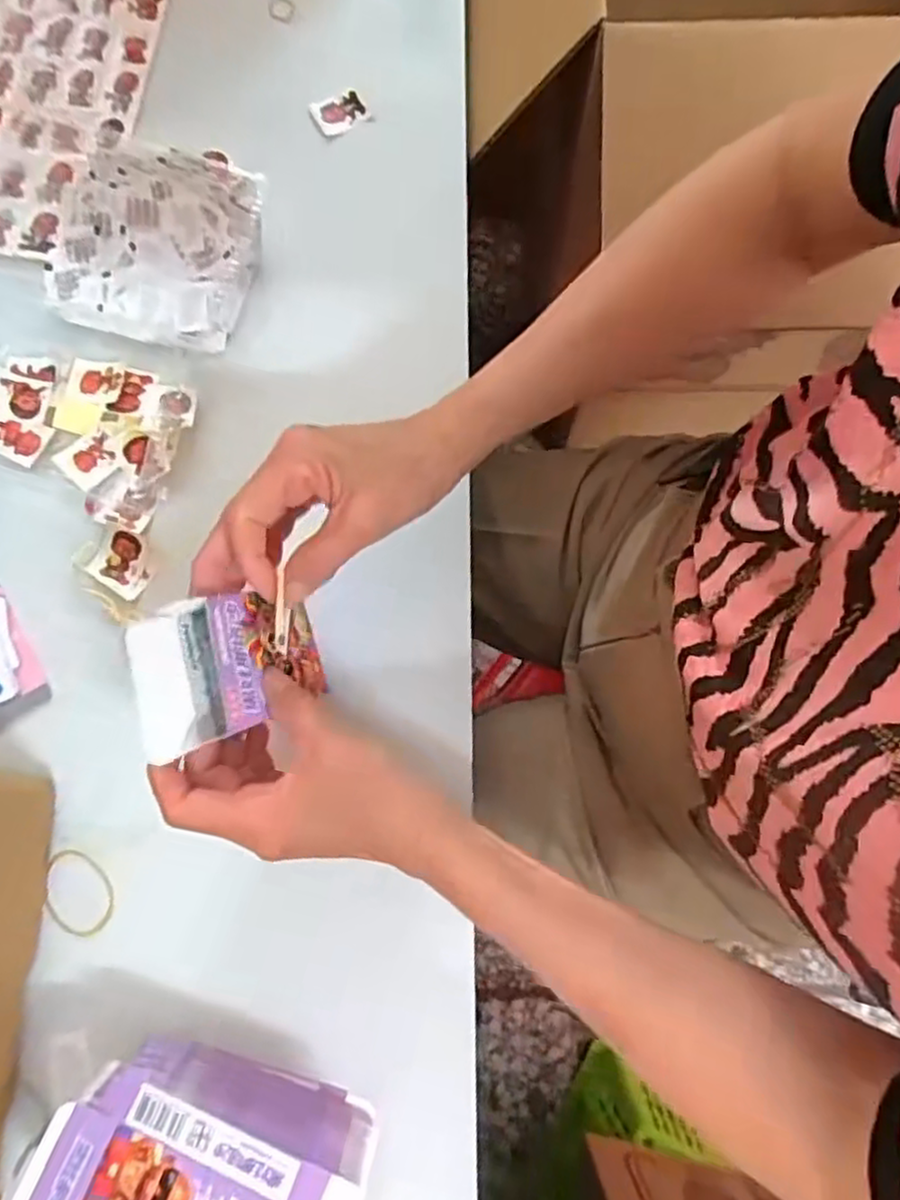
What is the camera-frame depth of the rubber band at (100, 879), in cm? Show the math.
Edges: (79, 850), (79, 939)
Physical span parallel to the image plane ≈ 5.1 cm
Apparent span = 939 − 850 = 89 px
Focal length ≈ 710 px
Distance from the camera = focal length × physical span ÷ apparent span = 710 × 5.1 ÷ 89 = 40.7 cm
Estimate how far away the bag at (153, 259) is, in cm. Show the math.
Edges: (49, 253), (261, 253)
Physical span parallel to the image plane ≈ 13.7 cm
Apparent span = 261 − 49 = 212 px
Distance from the camera = focal length × physical span ÷ apparent span = 710 × 13.7 ÷ 212 = 45.9 cm
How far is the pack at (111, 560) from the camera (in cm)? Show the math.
Edges: (85, 550), (144, 590)
Physical span parallel to the image plane ≈ 4.5 cm
Apparent span = √((144 − 85)² + (590 − 550)²) = 71 px
Distance from the camera = focal length × physical span ÷ apparent span = 710 × 4.5 ÷ 71 = 45.0 cm
